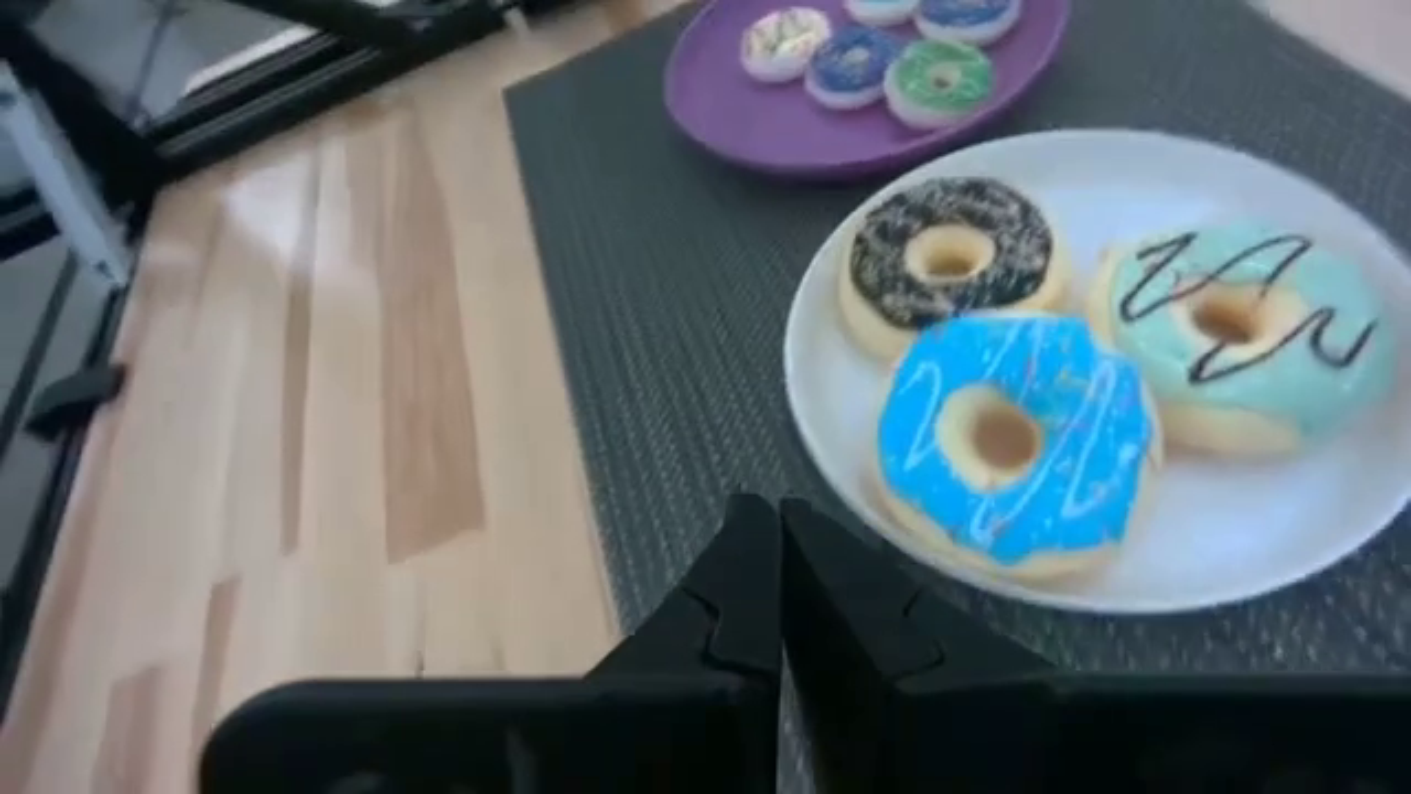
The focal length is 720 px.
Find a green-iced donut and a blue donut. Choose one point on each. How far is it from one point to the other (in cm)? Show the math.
Green-iced donut: at (942, 73), depth ≈ 32.9 cm
Blue donut: at (1021, 353), depth ≈ 21.2 cm
Difference in the image plane ≈ 13.9 cm
Depth difference = 32.9 − 21.2 = 11.7 cm
Distance = √(difference in the image plane² + depth difference²) = √(13.9² + 11.7²) = 18.2 cm
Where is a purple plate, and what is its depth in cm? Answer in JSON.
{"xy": [757, 122], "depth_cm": 37.1}
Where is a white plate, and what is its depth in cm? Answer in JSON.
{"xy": [1257, 521], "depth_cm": 20.2}
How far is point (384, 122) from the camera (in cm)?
49.7
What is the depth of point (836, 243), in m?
0.29
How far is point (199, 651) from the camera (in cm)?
29.7
